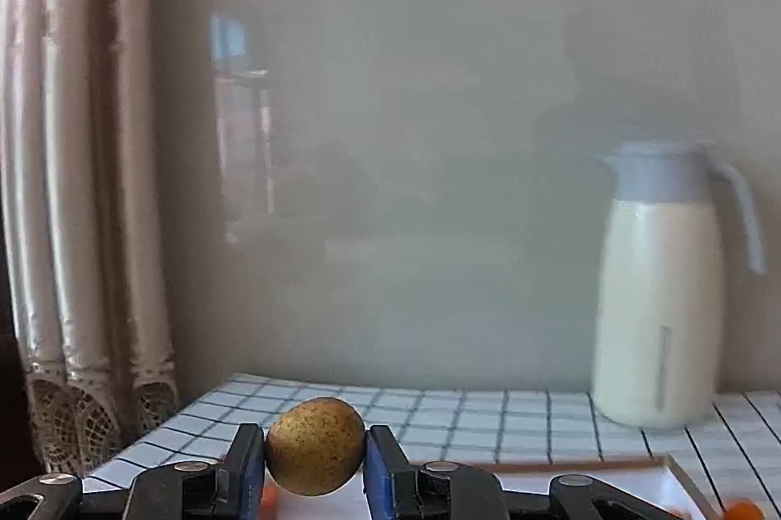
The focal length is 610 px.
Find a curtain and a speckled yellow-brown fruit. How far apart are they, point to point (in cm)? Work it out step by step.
Curtain: pixel (79, 136), depth ≈ 67.5 cm
Speckled yellow-brown fruit: pixel (315, 444), depth ≈ 14.0 cm
Gap in the image plane ≈ 35.7 cm
Depth gap = 67.5 − 14.0 = 53.5 cm
Straight-line distance = √(gap in the image plane² + depth gap²) = √(35.7² + 53.5²) = 64.3 cm
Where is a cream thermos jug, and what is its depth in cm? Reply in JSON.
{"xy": [657, 291], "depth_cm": 49.8}
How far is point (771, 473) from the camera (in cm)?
39.7
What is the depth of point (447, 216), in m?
0.68
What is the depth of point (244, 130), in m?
0.75
